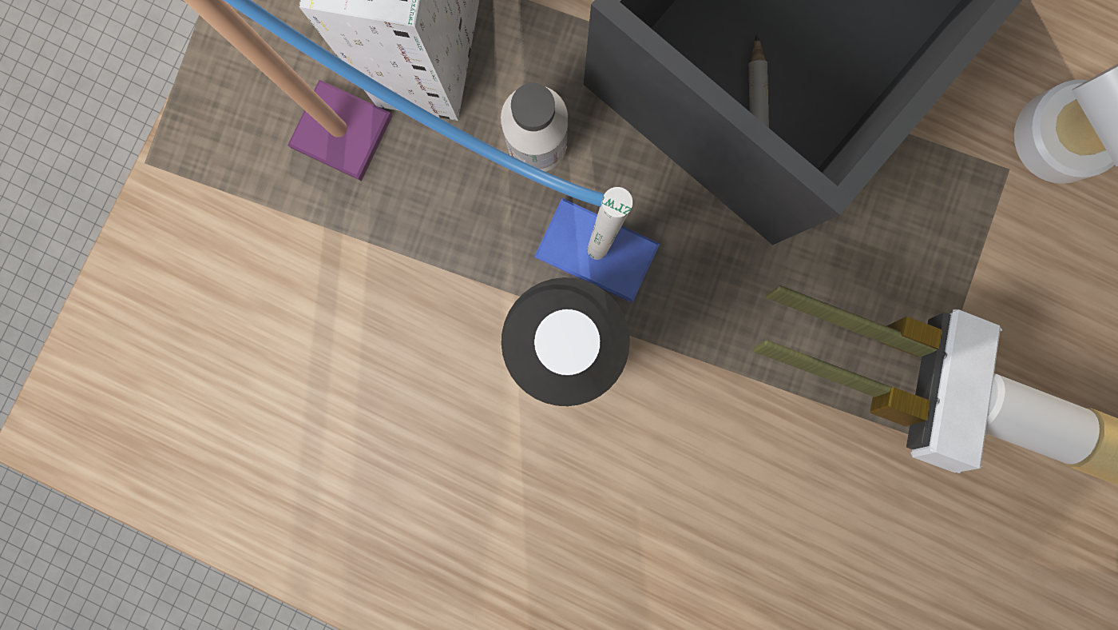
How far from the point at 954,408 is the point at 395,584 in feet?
1.44

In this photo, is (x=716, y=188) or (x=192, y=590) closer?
(x=716, y=188)

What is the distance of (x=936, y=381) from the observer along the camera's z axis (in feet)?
1.97

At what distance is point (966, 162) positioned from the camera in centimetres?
70.9

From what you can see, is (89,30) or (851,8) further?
(89,30)

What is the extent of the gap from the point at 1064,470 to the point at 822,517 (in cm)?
19.6

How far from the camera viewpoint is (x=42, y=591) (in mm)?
1637

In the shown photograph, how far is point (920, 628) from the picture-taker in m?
0.70

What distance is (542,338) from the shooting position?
0.40m

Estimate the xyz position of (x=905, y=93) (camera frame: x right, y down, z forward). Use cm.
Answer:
(22.8, -14.5, 57.9)

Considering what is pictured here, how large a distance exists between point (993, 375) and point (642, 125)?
12.29 inches

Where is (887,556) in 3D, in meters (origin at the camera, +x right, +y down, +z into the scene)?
(0.262, 0.192, 0.700)

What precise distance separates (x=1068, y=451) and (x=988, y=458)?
0.323 ft

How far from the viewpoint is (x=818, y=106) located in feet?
2.32

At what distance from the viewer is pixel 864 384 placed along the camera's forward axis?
592mm

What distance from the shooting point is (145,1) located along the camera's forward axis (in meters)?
1.67

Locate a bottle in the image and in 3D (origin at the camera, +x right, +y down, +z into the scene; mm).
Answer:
(565, 341), at (3, 12, 404)
